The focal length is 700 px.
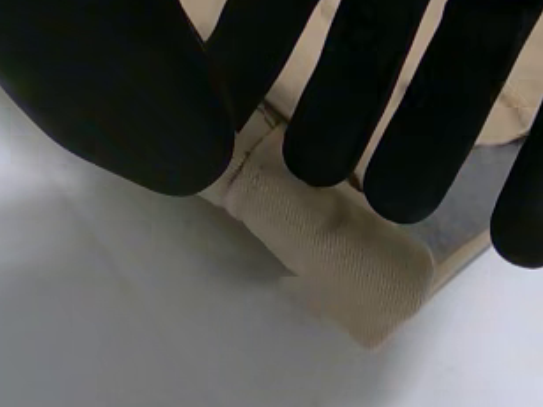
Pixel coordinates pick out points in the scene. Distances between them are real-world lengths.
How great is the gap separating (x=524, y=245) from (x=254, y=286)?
75 mm

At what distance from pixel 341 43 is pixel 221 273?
6.6 centimetres

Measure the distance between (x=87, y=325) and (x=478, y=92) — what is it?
90 mm

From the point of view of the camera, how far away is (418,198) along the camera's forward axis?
124mm

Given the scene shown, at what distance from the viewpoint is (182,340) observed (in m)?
0.153

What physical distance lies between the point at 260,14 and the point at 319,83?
1.8 cm

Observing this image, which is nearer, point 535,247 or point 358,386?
point 535,247

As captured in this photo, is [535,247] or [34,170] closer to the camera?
[535,247]

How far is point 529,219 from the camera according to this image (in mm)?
114

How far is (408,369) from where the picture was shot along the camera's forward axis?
183mm

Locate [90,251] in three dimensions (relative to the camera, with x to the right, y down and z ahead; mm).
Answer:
(-40, 11, 157)

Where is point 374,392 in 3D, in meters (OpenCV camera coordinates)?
(0.026, 0.047, 0.171)

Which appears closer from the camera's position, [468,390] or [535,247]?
[535,247]

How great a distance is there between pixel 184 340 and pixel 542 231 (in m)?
0.080

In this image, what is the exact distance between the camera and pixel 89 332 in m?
0.144

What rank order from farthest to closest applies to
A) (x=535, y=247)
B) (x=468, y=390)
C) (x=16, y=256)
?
(x=468, y=390) → (x=16, y=256) → (x=535, y=247)

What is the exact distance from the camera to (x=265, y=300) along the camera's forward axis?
0.171 metres

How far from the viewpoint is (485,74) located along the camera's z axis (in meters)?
0.126

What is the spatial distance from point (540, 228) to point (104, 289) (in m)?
0.091

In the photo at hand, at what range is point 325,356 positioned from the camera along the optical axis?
0.170 meters

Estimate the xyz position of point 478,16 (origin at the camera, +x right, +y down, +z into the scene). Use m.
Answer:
(0.037, -0.034, 0.125)

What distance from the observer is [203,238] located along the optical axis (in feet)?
0.572

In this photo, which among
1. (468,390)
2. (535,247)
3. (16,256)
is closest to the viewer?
(535,247)
